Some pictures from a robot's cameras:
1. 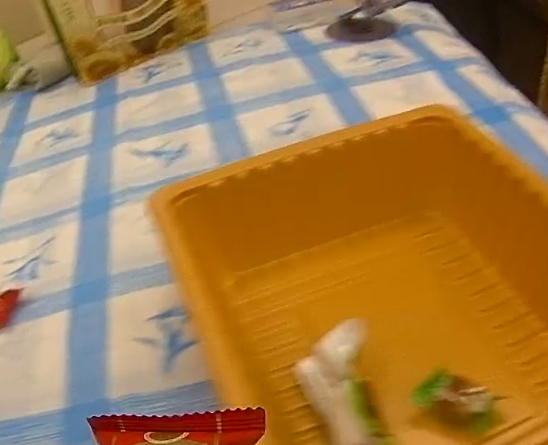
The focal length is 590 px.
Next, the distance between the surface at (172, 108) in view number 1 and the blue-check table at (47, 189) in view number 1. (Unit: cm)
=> My estimate is 15.9 centimetres.
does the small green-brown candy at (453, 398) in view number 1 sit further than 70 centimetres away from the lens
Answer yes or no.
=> no
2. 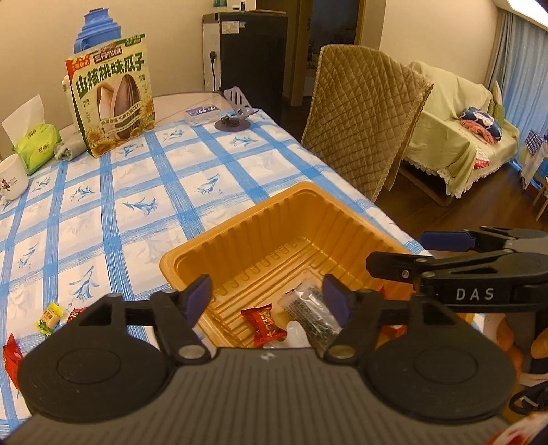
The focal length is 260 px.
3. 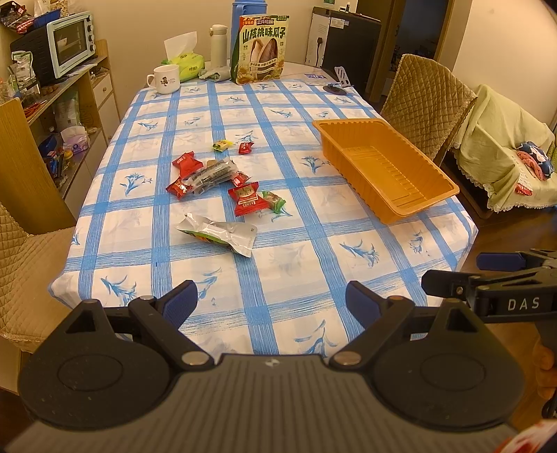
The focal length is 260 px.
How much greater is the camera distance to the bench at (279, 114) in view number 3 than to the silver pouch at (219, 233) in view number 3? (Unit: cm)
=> About 29.5 centimetres further away.
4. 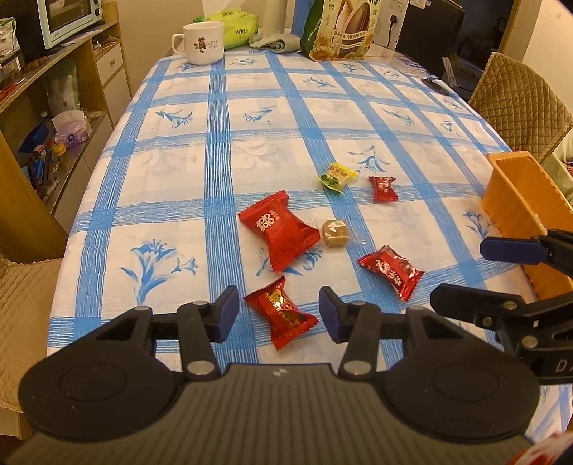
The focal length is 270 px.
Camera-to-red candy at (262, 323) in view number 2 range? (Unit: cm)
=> 23.6 centimetres or so.
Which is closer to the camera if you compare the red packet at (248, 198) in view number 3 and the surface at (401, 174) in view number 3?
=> Going with the red packet at (248, 198) in view number 3.
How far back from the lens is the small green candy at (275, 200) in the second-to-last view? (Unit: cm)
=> I'd estimate 41.3 centimetres.
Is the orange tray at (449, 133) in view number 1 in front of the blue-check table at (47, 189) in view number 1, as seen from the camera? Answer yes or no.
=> yes
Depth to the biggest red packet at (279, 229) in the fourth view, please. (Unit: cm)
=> Roughly 20.3 centimetres from the viewpoint.
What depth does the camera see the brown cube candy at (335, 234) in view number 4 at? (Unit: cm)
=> Looks like 21.8 centimetres.
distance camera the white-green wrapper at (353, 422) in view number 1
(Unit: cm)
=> Its depth is about 26.6 centimetres.
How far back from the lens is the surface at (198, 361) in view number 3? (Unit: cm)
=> That's 5.8 centimetres.
